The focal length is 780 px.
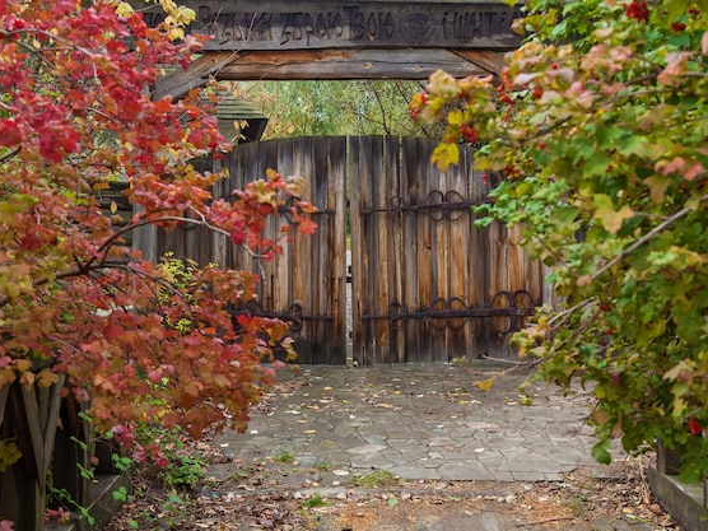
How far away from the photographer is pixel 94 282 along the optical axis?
9.58 ft

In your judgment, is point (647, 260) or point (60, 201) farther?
point (60, 201)

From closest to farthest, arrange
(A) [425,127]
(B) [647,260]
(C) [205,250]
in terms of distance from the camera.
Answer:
(B) [647,260] → (C) [205,250] → (A) [425,127]

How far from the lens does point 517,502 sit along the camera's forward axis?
404 cm

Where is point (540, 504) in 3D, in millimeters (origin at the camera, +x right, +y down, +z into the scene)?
(951, 1220, 3998)

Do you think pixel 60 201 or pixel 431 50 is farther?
pixel 431 50

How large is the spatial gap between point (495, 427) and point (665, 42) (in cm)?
369

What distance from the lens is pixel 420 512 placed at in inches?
155

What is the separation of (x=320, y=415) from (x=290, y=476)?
136 centimetres

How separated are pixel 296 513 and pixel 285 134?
11239 mm

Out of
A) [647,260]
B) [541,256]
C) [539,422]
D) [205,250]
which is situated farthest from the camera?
[205,250]

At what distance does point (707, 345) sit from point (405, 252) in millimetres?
5750

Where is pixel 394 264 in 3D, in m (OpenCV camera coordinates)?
(0.38, -0.01, 7.50)

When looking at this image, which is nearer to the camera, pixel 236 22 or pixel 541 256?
pixel 541 256

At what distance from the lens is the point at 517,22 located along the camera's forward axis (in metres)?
2.51

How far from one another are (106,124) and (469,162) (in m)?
5.12

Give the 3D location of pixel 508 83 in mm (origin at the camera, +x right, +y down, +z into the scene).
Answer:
(381, -448, 1931)

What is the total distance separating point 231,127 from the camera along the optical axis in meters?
10.2

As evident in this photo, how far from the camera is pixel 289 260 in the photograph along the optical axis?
748cm

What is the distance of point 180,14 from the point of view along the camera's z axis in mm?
4381

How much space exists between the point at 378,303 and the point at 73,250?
522 cm

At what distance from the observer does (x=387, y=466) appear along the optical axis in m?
4.58

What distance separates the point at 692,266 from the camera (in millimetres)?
1626
